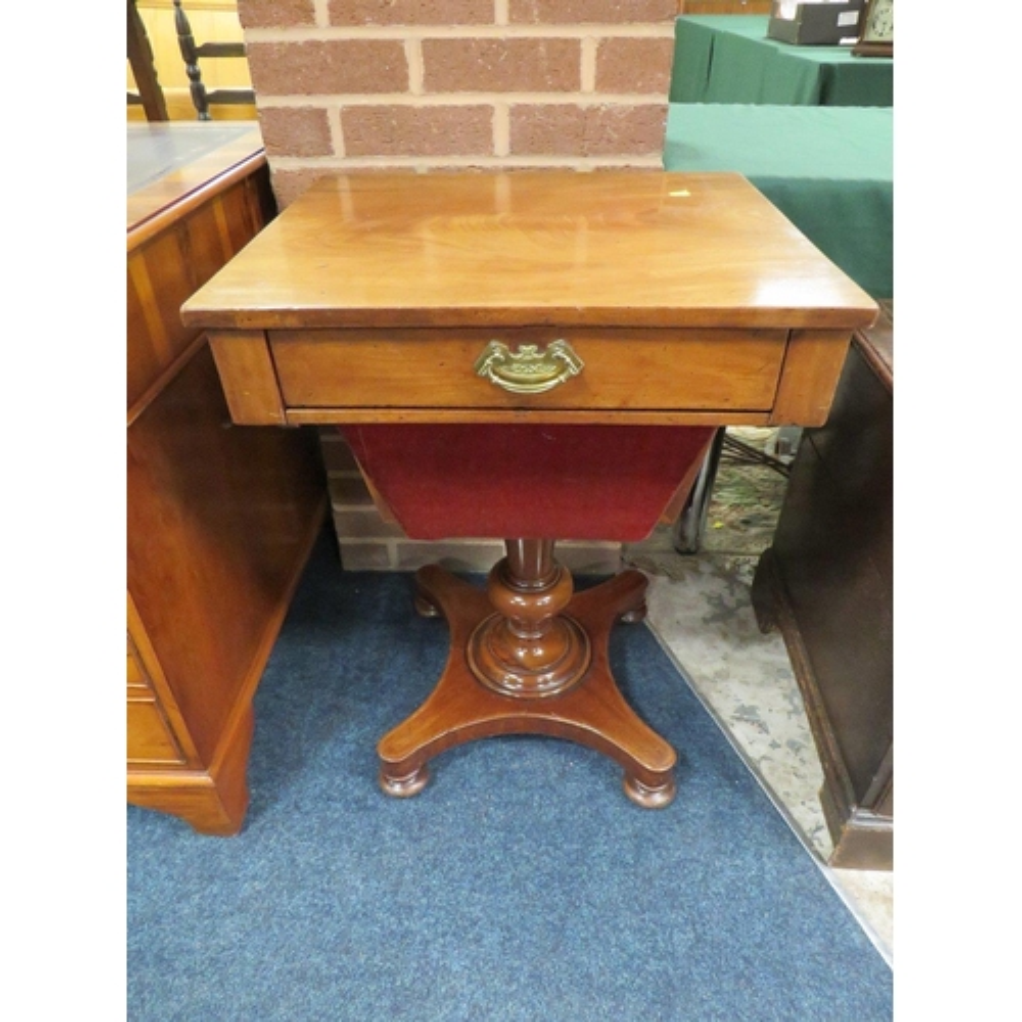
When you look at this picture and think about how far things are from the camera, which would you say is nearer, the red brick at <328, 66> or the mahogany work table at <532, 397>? The mahogany work table is closer.
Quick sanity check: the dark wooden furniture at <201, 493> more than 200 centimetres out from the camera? no
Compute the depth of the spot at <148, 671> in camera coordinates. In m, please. Estimated at 0.980 metres.
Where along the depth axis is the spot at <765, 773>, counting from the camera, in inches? It's 48.7 inches away.
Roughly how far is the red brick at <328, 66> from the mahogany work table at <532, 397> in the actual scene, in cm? It comes to 56.3 centimetres.
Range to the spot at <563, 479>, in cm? That's 94.8 centimetres.
